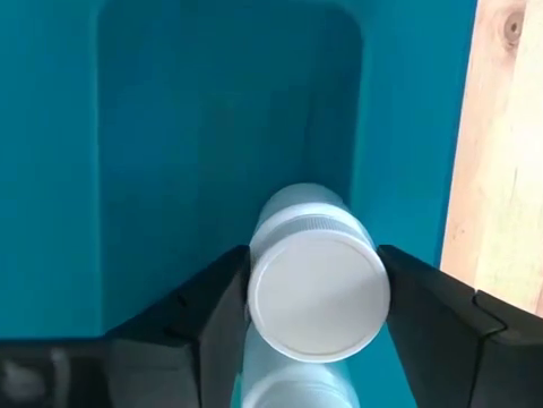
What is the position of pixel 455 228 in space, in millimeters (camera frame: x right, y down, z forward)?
(84, 11, 164)

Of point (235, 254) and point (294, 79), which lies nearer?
point (235, 254)

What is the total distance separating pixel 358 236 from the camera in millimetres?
95

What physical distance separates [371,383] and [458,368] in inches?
4.99

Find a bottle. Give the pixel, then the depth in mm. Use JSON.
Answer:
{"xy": [318, 285], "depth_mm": 94}

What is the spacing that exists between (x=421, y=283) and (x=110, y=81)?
13.5cm

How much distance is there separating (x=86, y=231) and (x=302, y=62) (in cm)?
11.4

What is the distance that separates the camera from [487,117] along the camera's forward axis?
154 mm

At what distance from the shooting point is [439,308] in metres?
0.069

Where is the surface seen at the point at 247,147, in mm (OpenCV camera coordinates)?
(-10, -23, 154)

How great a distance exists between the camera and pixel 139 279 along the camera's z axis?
16.4cm

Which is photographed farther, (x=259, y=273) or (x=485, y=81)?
(x=485, y=81)

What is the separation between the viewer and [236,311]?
8.9cm

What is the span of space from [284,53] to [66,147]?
9.5cm

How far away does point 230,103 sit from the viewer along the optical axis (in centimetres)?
15.0

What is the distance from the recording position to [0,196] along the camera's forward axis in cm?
15.3

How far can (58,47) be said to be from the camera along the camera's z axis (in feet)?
0.468
